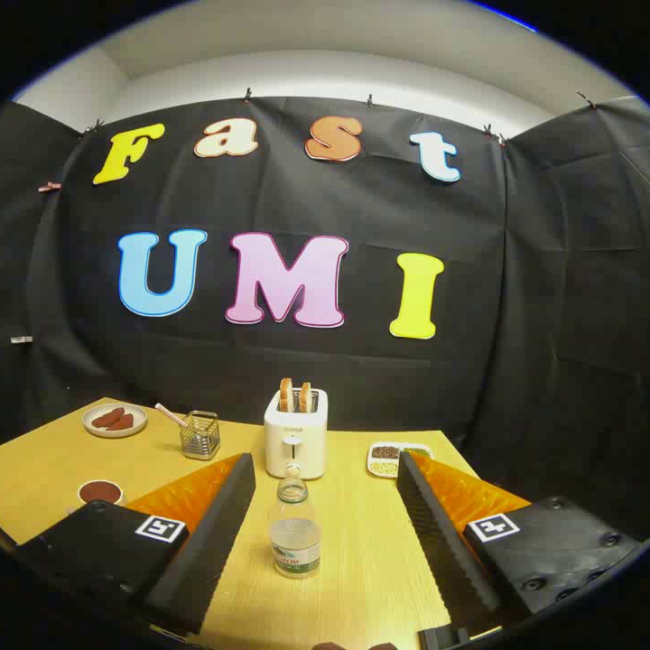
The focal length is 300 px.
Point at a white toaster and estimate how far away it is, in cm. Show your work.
Position in the image: (296, 430)
Endpoints: (265, 433), (326, 433)
Apparent span = 326 - 265 = 61 px
Real span ≈ 11.0 cm
Depth = focal length × real span / apparent span = 300 × 11.0 / 61 = 54.1 cm
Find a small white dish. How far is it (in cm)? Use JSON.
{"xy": [103, 409], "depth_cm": 68.7}
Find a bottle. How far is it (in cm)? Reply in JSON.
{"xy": [296, 535], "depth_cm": 23.4}
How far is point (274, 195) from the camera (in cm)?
78.6
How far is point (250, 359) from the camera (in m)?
0.830
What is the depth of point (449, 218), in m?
0.836
